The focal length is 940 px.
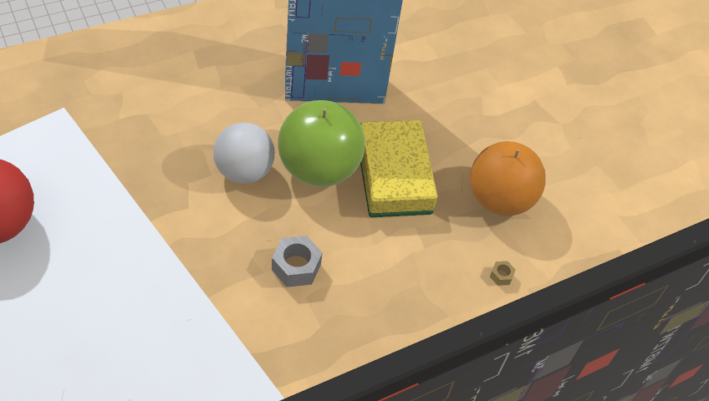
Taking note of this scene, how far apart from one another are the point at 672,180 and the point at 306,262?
0.381 metres

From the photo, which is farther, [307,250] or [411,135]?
[411,135]

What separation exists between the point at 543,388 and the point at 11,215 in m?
0.577

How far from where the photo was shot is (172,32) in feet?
3.246

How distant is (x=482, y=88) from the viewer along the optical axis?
98.4cm

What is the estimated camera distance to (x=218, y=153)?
849 millimetres

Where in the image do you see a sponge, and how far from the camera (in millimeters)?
(397,170), 872 millimeters

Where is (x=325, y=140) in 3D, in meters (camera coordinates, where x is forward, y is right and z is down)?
(0.832, -0.026, -0.053)

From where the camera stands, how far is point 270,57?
0.982 metres

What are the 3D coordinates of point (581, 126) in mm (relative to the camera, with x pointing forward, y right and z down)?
(964, 234, -76)

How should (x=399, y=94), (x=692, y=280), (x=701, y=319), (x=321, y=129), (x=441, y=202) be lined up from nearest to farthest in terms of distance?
(x=692, y=280) < (x=701, y=319) < (x=321, y=129) < (x=441, y=202) < (x=399, y=94)

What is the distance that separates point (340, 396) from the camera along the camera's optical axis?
0.246 metres

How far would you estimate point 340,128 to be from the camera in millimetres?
839

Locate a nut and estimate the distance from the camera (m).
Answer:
[505, 268], 0.847 m

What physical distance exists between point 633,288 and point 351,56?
25.31 inches

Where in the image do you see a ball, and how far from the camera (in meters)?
(243, 153), 0.840 meters

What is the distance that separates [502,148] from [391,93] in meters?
0.160

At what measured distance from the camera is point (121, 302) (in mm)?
796

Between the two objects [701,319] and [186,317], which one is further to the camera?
[186,317]

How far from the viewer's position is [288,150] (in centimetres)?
84.4
